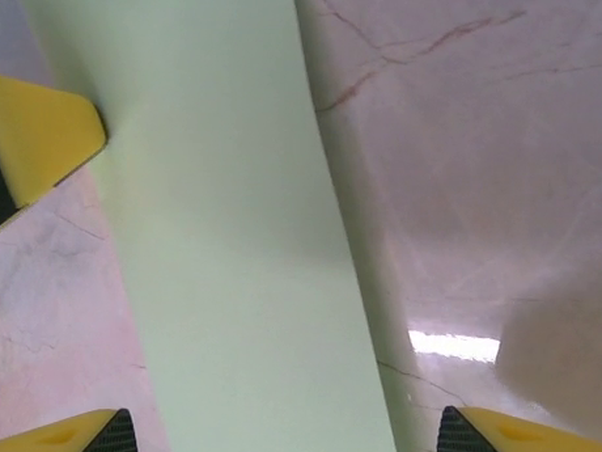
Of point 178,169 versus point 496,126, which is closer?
point 496,126

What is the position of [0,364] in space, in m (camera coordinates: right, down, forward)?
(-0.174, 0.080, 0.287)

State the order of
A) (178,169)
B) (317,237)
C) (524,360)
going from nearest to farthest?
1. (524,360)
2. (317,237)
3. (178,169)

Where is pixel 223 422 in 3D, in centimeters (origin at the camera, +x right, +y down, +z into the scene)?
(-2.5, 6.4, 16.3)

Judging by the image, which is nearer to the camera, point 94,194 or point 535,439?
point 535,439

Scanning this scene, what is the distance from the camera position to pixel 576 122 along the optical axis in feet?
0.266

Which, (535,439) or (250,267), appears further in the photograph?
(250,267)

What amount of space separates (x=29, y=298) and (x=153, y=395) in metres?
0.090

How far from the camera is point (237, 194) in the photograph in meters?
0.130

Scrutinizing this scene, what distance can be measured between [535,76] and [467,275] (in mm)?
37

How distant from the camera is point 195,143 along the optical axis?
5.29 inches

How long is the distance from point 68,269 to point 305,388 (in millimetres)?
117

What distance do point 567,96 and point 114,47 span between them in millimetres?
117

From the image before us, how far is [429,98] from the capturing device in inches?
3.70

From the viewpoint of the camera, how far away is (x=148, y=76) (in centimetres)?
13.8

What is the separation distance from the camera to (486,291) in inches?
3.84

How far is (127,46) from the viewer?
5.52 inches

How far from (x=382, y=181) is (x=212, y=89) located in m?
0.050

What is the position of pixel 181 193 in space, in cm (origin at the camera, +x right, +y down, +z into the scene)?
(-3.4, -0.9, 14.4)

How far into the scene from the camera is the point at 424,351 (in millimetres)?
109

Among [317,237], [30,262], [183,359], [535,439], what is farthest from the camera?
[30,262]

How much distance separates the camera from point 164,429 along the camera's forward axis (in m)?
0.189

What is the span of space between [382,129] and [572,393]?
59 millimetres
